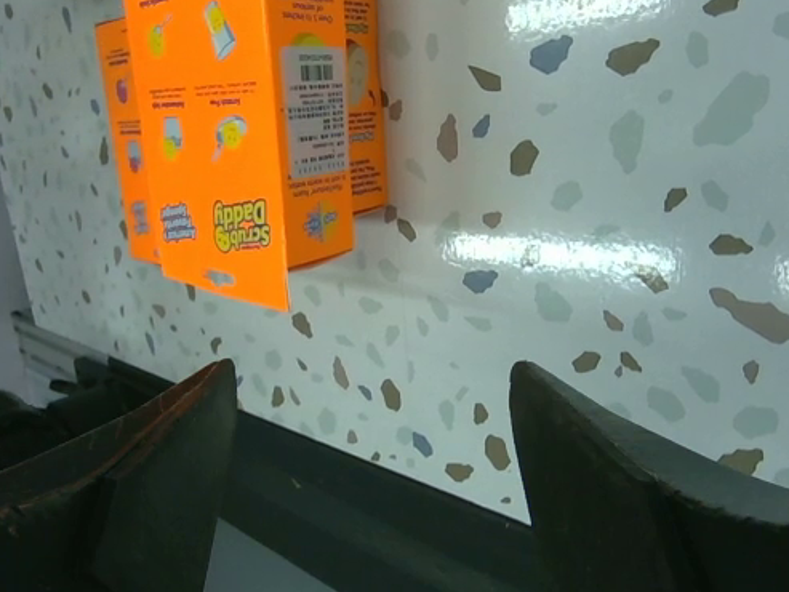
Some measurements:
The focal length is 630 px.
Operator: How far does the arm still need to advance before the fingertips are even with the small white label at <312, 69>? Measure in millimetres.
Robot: 145 millimetres
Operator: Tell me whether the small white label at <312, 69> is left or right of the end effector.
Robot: Left
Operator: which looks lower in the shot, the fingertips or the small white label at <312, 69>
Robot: The fingertips
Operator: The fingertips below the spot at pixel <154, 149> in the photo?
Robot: Yes
